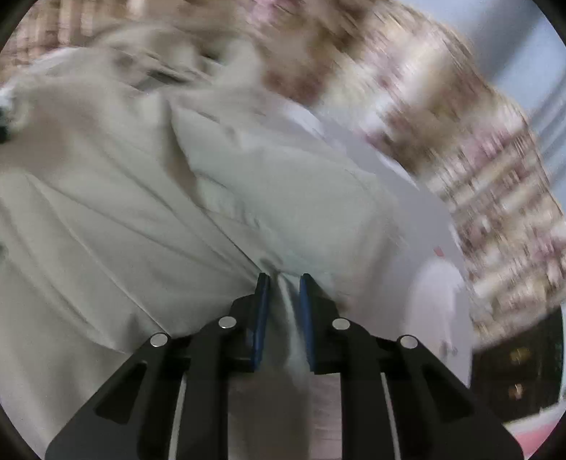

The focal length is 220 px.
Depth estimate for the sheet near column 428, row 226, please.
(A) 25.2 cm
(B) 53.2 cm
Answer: (A) 25.2 cm
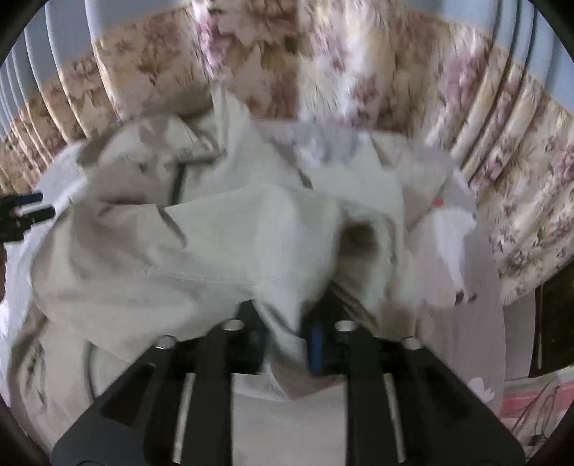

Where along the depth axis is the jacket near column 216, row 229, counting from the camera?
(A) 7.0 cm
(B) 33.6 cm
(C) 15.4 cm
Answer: (C) 15.4 cm
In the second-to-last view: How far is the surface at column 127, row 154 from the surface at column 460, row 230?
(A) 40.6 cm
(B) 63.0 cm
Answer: (B) 63.0 cm
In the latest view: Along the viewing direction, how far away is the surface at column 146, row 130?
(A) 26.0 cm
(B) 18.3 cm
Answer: (A) 26.0 cm
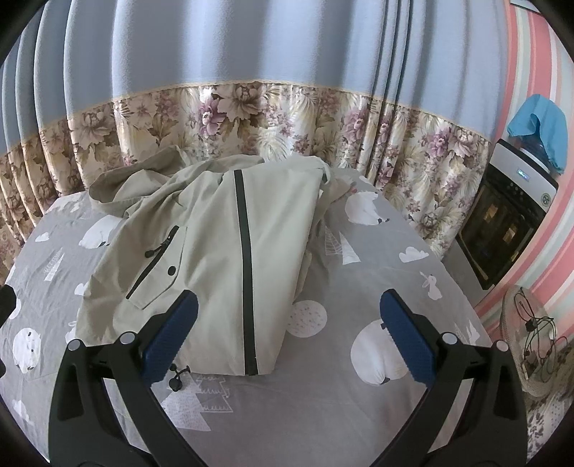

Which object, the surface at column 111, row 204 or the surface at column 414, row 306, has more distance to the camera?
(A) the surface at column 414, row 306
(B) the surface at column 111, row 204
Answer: (B) the surface at column 111, row 204
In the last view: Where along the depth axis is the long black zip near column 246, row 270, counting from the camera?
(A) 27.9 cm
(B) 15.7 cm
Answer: (A) 27.9 cm
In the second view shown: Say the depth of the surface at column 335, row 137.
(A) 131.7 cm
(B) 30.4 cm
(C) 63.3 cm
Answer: (B) 30.4 cm
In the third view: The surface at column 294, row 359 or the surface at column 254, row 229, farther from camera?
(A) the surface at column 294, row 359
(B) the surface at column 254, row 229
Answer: (B) the surface at column 254, row 229
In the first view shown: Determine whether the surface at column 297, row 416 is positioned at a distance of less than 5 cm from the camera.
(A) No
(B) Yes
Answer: (A) No
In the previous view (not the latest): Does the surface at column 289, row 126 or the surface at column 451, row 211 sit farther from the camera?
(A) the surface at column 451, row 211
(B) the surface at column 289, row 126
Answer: (B) the surface at column 289, row 126
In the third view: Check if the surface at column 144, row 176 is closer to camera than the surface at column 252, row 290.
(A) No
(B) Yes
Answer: (A) No
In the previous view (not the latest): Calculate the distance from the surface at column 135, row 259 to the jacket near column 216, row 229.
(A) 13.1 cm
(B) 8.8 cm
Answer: (B) 8.8 cm
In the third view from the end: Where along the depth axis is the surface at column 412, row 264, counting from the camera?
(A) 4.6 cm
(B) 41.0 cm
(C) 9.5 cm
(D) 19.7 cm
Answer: (D) 19.7 cm
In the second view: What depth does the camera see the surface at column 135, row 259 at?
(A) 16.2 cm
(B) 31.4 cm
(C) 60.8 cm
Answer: (A) 16.2 cm
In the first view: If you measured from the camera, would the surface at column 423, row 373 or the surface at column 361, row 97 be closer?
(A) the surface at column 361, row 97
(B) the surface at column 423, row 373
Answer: (B) the surface at column 423, row 373
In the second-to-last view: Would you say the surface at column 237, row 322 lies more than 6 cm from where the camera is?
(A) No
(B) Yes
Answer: (B) Yes
